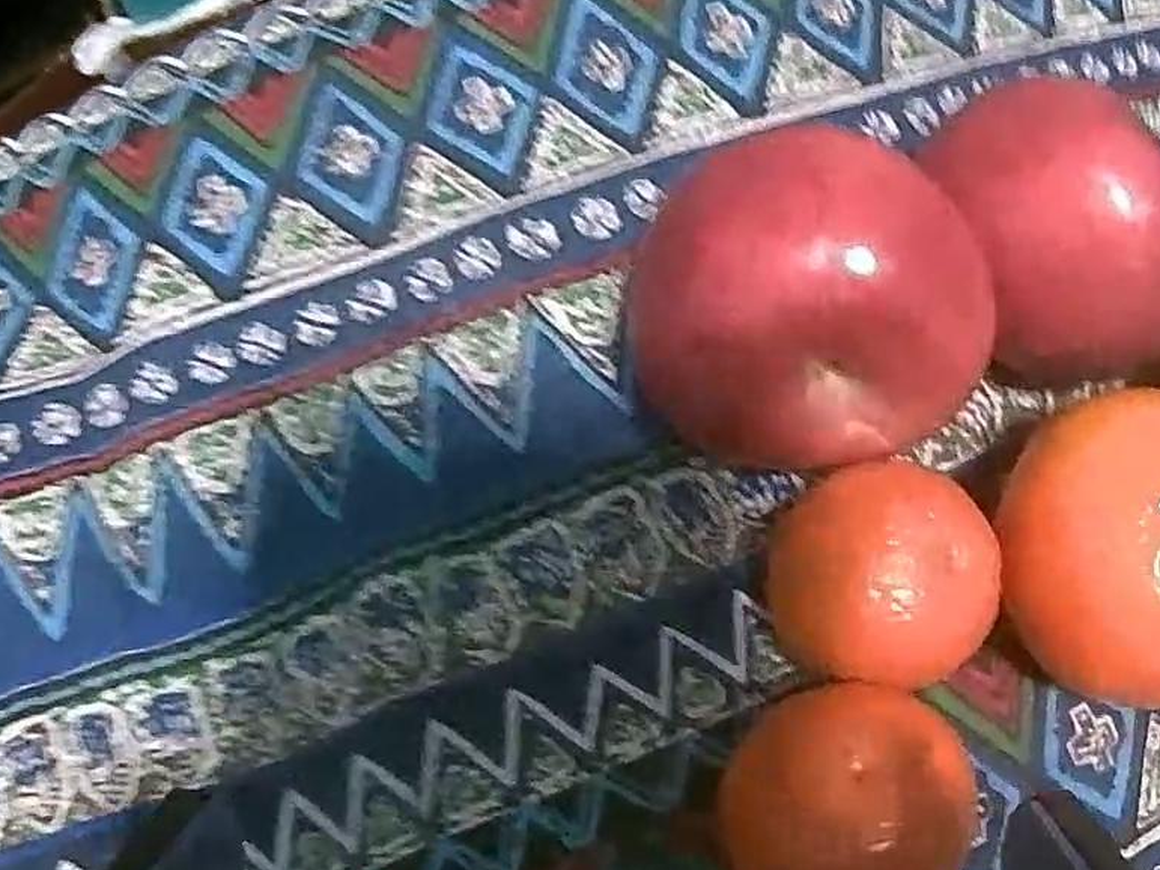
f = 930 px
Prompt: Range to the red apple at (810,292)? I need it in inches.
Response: 6.0 inches

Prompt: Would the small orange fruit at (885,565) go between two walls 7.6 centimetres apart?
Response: yep

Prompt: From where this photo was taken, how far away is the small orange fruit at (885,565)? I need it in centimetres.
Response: 16.2 centimetres

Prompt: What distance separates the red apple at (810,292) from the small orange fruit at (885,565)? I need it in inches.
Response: 2.0 inches

